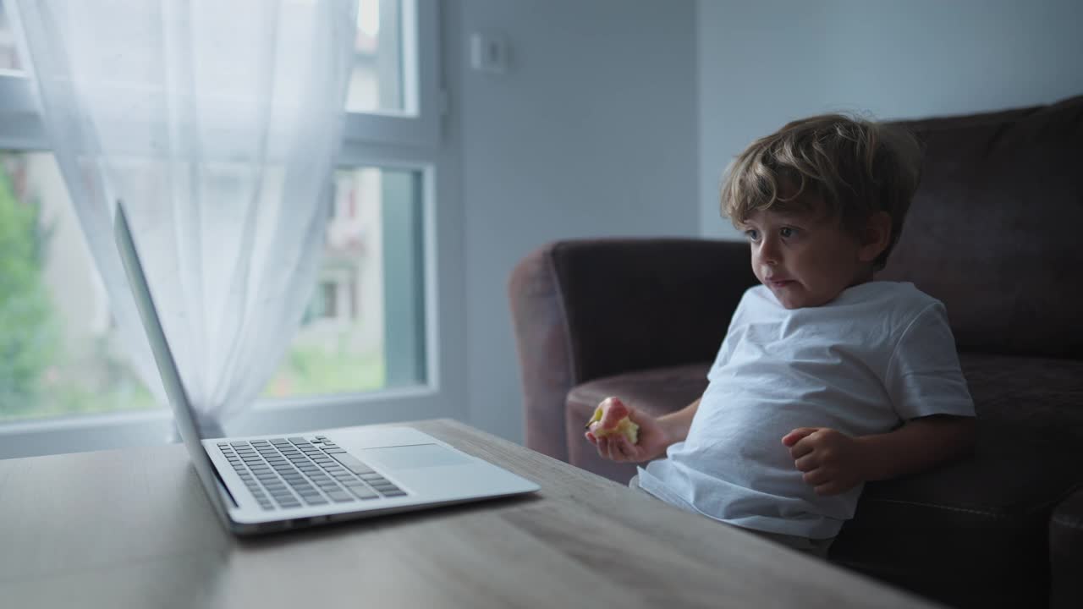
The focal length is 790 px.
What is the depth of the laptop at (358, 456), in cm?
64.1
